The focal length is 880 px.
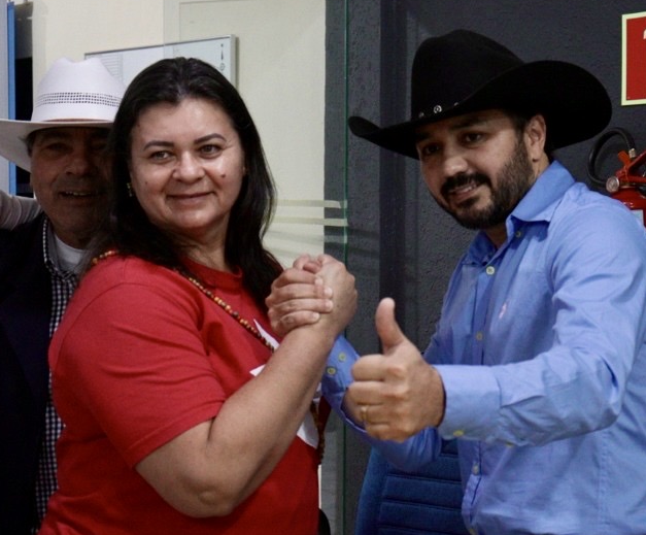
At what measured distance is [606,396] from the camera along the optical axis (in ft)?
3.81

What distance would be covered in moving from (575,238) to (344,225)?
6.05 feet

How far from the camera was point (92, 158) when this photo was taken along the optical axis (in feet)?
6.59

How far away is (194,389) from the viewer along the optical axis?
4.33 ft

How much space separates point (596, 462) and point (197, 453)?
67 cm

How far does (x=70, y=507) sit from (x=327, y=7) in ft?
7.44

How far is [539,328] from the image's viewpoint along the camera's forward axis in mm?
1521

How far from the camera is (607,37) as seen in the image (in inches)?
98.9

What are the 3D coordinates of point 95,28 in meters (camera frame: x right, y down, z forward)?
(-1.19, -1.25, 4.62)

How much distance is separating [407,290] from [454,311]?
4.41 feet

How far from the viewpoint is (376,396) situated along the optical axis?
1073 millimetres

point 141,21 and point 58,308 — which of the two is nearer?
point 58,308

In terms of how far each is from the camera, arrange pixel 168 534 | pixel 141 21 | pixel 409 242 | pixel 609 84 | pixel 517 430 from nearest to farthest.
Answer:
pixel 517 430
pixel 168 534
pixel 609 84
pixel 409 242
pixel 141 21

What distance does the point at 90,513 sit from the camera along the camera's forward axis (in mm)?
1450

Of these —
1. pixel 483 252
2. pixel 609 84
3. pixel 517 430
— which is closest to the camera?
pixel 517 430

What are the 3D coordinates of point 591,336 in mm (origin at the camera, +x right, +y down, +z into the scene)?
(373, 96, 1215)

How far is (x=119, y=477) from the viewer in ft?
4.66

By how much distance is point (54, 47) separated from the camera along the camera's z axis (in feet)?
15.7

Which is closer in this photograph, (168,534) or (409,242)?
(168,534)

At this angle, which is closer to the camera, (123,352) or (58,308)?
(123,352)

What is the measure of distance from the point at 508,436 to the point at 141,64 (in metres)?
3.23

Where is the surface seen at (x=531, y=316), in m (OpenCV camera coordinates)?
(0.36, 0.09, 1.53)

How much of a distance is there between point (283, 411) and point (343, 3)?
2181 millimetres
